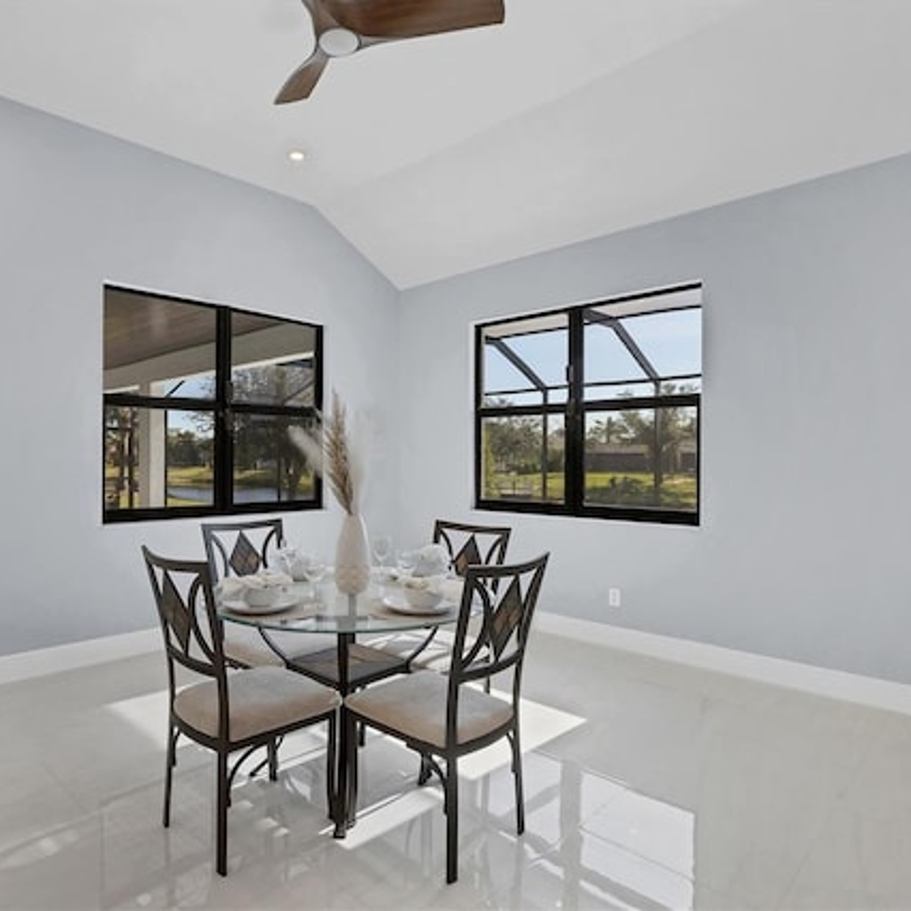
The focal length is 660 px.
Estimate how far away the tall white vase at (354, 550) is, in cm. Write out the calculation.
Edge pixels: (352, 513), (352, 596)
Actual size ≈ 33.3 cm
Size in the image = 596 - 513 = 83 px
Depth = focal length × actual size / size in the image = 660 × 33.3 / 83 = 264.8 cm
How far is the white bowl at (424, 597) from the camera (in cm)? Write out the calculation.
Edge pixels: (404, 597), (444, 597)
Actual size ≈ 14.2 cm
Size in the image = 444 - 404 = 40 px
Depth = focal length × actual size / size in the image = 660 × 14.2 / 40 = 234.3 cm
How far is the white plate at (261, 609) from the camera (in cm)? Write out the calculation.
Edge pixels: (221, 605), (299, 603)
Actual size ≈ 27.7 cm
Size in the image = √((299 - 221)² + (605 - 603)²) = 78 px
Depth = focal length × actual size / size in the image = 660 × 27.7 / 78 = 234.4 cm
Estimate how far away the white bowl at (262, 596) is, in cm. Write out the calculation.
Edge pixels: (243, 597), (286, 595)
Actual size ≈ 15.4 cm
Size in the image = √((286 - 243)² + (597 - 595)²) = 43 px
Depth = focal length × actual size / size in the image = 660 × 15.4 / 43 = 236.4 cm
